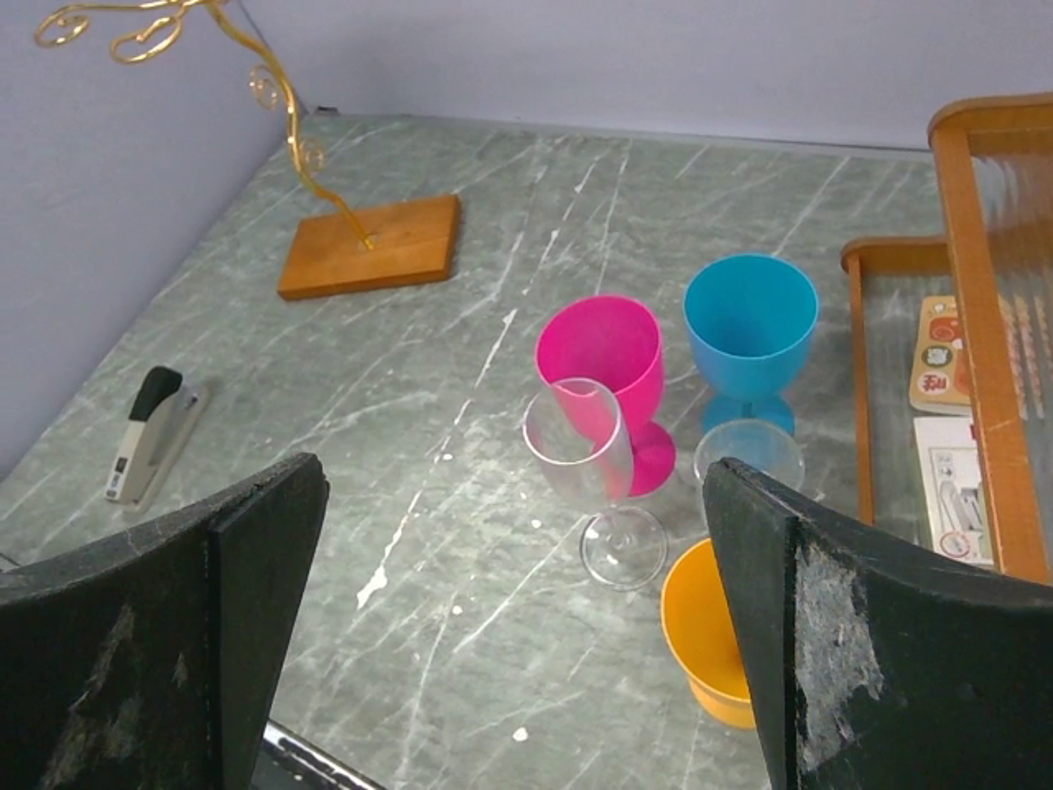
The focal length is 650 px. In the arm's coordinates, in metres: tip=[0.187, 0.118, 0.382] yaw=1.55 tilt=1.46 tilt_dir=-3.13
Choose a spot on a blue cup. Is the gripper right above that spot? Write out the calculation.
Blue cup: at (751, 305)
Where the gripper would land: (669, 691)
Gap right in the image ≈ 0.091 m
Gap up in the image ≈ 0.232 m
Image right, in the arm's axes = (cos(yaw), sin(yaw)) = (cos(1.55), sin(1.55)) = (0.021, 1.000)
Image up, in the arm's axes = (-sin(yaw), cos(yaw)) = (-1.000, 0.021)
Move = gap right × image right + gap up × image up = 0.091 × (0.021, 1.000) + 0.232 × (-1.000, 0.021) = (-0.230, 0.096) m
New position = tip + move = (0.187, 0.118) + (-0.230, 0.096) = (-0.043, 0.214) m
Length of the move = √((-0.230)² + 0.096²) = 0.249 m
Lined up (within 0.02 m)? 0.249 ≥ 0.02, so no
